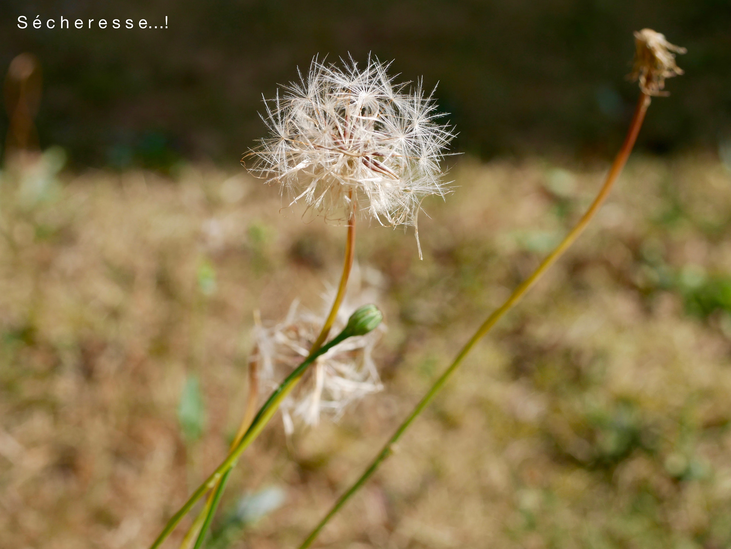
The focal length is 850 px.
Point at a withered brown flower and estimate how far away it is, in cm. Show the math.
Location: (654, 61)
Opposite edges: (653, 30), (656, 95)
Size in the image = √((656 − 653)² + (95 − 30)²) = 65 px
Physical size ≈ 1.4 cm
Depth = focal length × physical size ÷ size in the image = 850 × 1.4 ÷ 65 = 18.3 cm
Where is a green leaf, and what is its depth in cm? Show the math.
Location: (191, 410)
Opposite edges: (191, 376), (191, 441)
Size in the image = 441 − 376 = 65 px
Physical size ≈ 2.2 cm
Depth = focal length × physical size ÷ size in the image = 850 × 2.2 ÷ 65 = 28.8 cm
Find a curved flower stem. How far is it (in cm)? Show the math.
Location: (342, 281)
Opposite edges: (313, 352), (351, 191)
Size in the image = √((351 − 313)² + (352 − 191)²) = 165 px
Physical size ≈ 2.9 cm
Depth = focal length × physical size ÷ size in the image = 850 × 2.9 ÷ 165 = 14.9 cm
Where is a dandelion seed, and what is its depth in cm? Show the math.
Location: (354, 142)
Opposite edges: (262, 117), (440, 161)
Size in the image = √((440 − 262)² + (161 − 117)²) = 183 px
Physical size ≈ 3.7 cm
Depth = focal length × physical size ÷ size in the image = 850 × 3.7 ÷ 183 = 17.2 cm
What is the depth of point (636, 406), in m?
0.39
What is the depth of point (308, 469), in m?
0.36
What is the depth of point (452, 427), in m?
0.39
